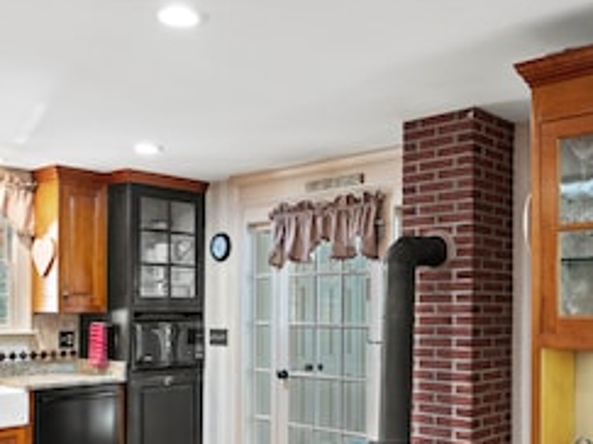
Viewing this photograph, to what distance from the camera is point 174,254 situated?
561cm

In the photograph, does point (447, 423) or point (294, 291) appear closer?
point (447, 423)

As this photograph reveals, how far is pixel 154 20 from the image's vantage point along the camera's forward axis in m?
2.69

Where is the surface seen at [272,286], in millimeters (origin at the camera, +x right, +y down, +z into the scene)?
(-174, 501, 5326)

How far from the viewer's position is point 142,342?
5.27 meters

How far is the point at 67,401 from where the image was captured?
484cm

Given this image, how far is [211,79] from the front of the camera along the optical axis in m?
3.31

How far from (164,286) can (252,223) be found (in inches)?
32.8

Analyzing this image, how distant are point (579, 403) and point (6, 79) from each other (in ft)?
9.25

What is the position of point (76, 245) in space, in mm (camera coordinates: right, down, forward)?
(-1573, 192, 5268)

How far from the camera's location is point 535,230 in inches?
100

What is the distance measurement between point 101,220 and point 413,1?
3.56m

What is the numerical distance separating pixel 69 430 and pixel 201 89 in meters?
2.69

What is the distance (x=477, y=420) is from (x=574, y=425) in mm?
925

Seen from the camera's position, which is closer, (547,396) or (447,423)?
(547,396)

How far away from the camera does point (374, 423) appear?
443 cm

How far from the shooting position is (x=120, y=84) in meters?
3.39

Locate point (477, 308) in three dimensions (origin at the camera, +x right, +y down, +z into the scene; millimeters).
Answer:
(936, 454, 3582)

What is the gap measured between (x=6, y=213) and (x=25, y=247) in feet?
1.04

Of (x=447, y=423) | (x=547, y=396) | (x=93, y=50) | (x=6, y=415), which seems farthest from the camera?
(x=6, y=415)

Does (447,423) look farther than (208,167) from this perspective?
No

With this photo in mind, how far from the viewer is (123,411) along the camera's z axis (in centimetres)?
515

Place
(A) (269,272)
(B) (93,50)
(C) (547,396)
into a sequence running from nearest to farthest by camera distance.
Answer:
(C) (547,396)
(B) (93,50)
(A) (269,272)
